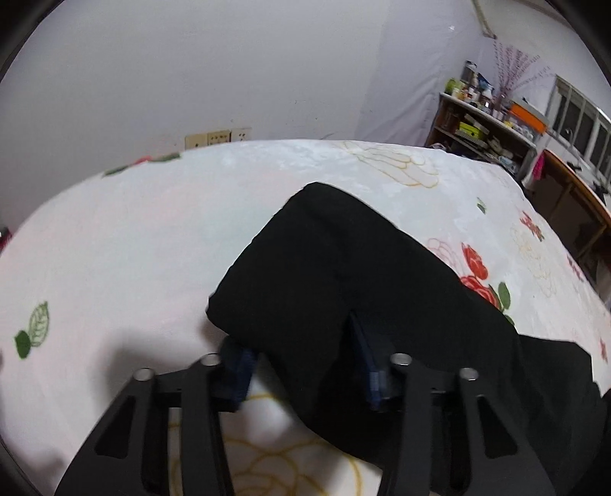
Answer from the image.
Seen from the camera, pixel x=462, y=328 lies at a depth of 10.3 centimetres.
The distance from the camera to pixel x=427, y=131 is 128.9 centimetres.
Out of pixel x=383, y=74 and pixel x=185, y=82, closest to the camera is pixel x=185, y=82.
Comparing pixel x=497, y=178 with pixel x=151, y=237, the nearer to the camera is pixel x=151, y=237.
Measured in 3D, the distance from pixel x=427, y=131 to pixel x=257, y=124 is 118.2 centimetres.
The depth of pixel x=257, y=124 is 81.9 centimetres.
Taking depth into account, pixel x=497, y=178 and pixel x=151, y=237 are 83.7 centimetres apart.
